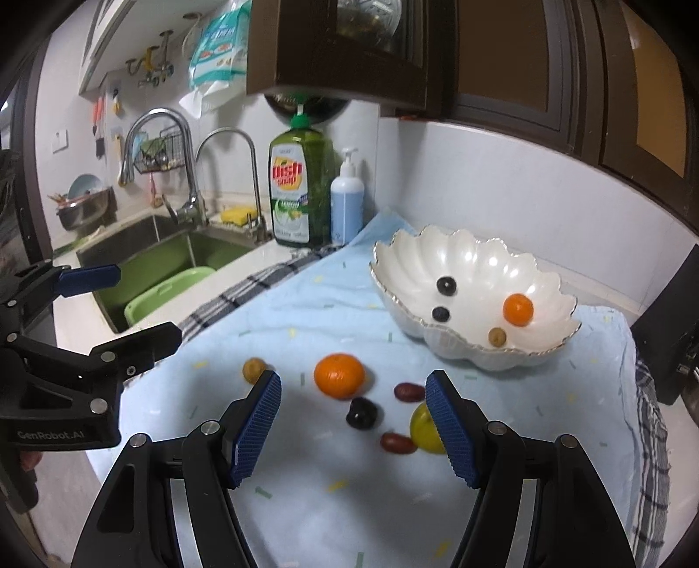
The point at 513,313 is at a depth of 30.9cm.
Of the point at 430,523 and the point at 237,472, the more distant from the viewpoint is the point at 430,523.
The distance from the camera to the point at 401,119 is 38.4cm.
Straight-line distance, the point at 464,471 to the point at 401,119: 48.8cm.
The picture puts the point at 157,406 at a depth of 20.0cm.
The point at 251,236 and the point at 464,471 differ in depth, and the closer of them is the point at 464,471.
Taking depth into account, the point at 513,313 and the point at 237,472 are 34.9cm apart.
